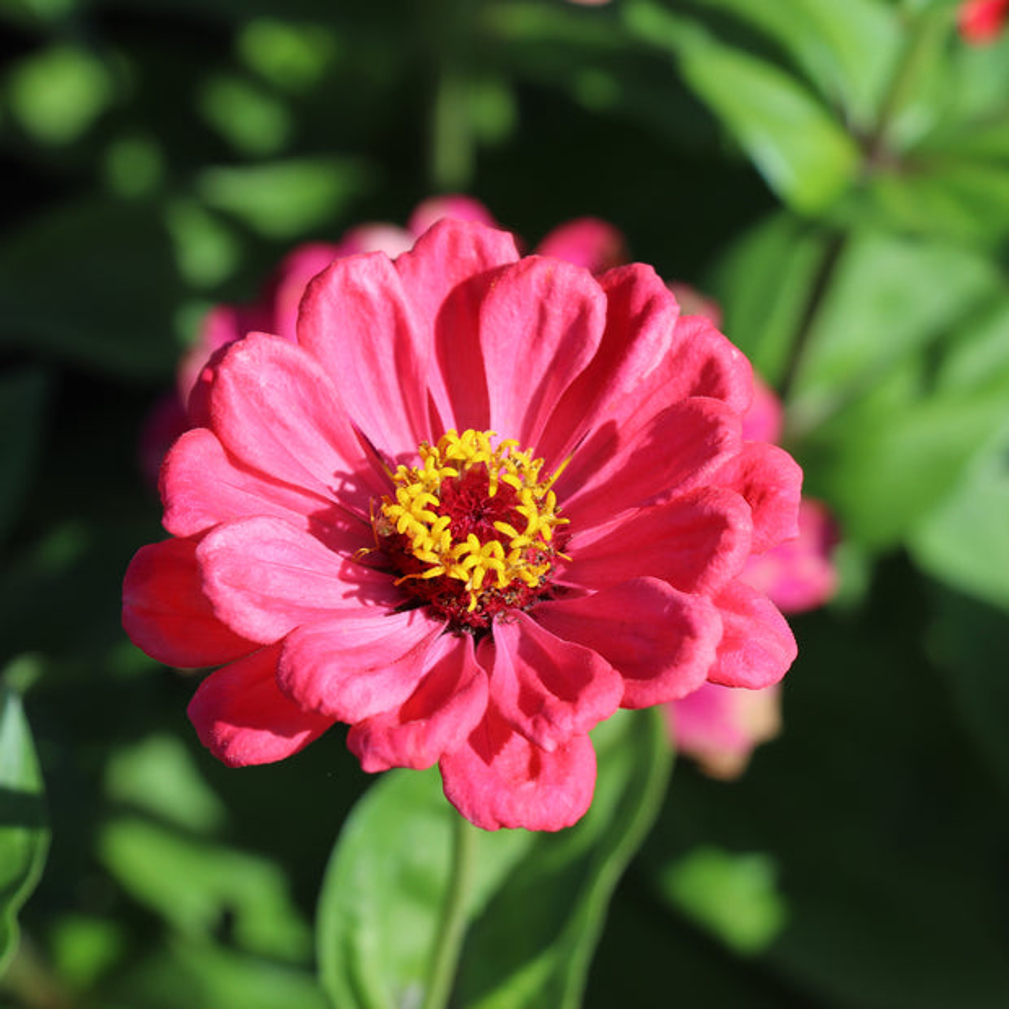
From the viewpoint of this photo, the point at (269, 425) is one hundred eighty-seven millimetres away.
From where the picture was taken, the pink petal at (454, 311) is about one hundred ninety-five millimetres away.
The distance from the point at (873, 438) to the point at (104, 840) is one hundred thirty millimetres.
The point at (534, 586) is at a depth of one hundred ninety-eight millimetres.
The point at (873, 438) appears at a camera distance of two hundred seventy-one millimetres.
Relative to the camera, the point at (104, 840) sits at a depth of two hundred seventy-seven millimetres.
